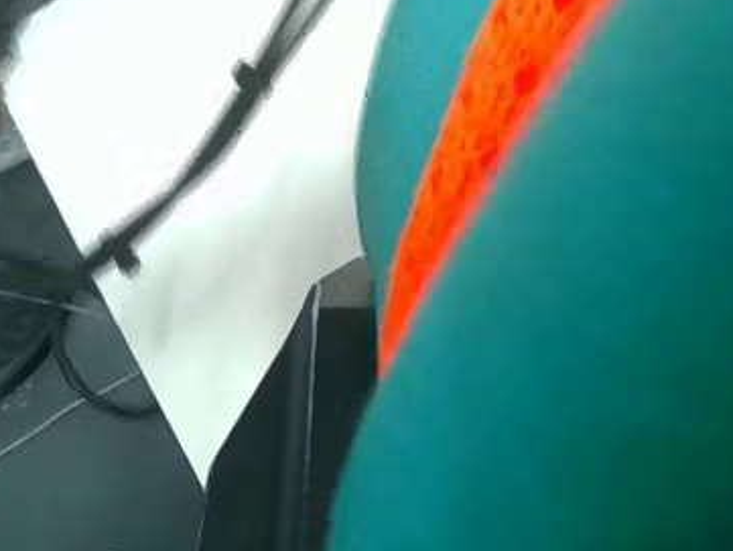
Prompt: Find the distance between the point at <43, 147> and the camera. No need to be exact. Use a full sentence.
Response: The distance from the camera to the point at <43, 147> is 49cm.

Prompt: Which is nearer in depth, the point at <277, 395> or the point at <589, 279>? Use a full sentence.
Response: Of the point at <277, 395> and the point at <589, 279>, the lower depth value goes to the point at <589, 279>.

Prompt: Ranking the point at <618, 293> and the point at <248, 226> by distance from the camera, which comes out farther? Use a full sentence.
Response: Of the point at <618, 293> and the point at <248, 226>, the more remote from the camera is the point at <248, 226>.

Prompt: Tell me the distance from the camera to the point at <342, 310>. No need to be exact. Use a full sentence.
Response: The point at <342, 310> lies at roughly 8cm from the camera.

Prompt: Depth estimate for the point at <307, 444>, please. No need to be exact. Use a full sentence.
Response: The point at <307, 444> sits 7cm from the camera.

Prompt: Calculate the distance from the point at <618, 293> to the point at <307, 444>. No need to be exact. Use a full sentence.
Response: The real-world distance between the point at <618, 293> and the point at <307, 444> is approximately 3cm.

